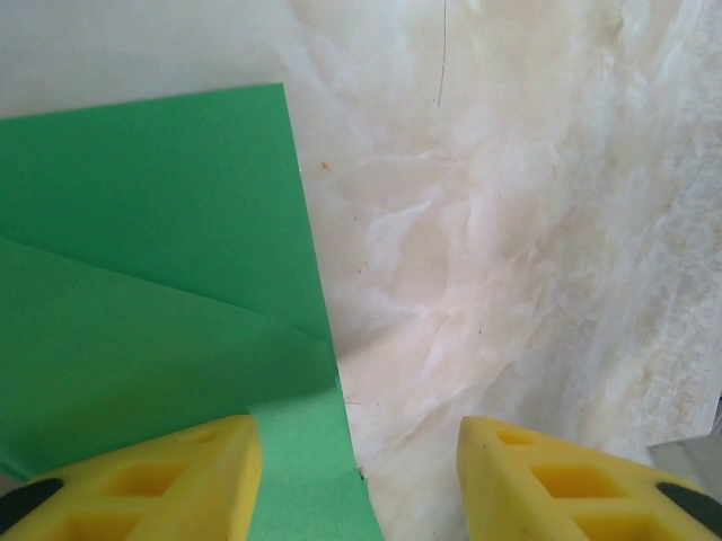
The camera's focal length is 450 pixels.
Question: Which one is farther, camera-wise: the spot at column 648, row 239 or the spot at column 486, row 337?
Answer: The spot at column 648, row 239

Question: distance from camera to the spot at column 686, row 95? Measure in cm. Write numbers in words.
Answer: Twenty-one centimetres

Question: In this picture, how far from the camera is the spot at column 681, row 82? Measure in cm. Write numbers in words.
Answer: Twenty-one centimetres

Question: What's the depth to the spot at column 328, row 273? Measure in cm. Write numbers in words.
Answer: Ten centimetres

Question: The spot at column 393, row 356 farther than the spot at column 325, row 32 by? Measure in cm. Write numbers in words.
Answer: Three centimetres

